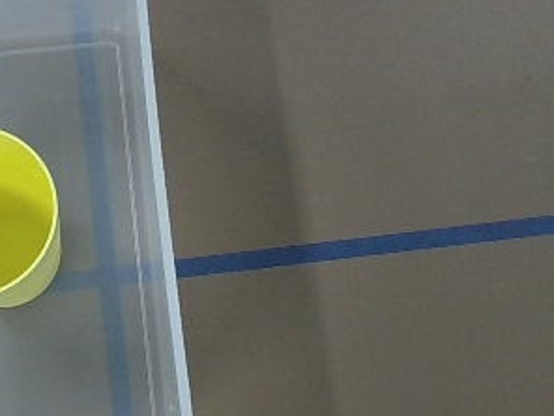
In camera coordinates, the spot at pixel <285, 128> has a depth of 0.477 meters.
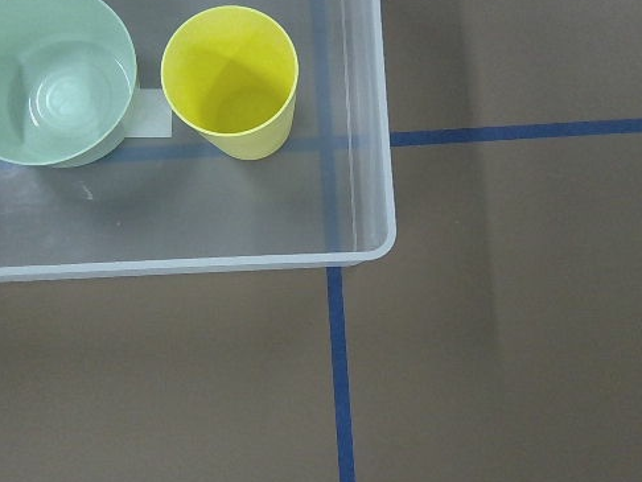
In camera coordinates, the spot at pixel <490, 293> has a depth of 0.409 meters.
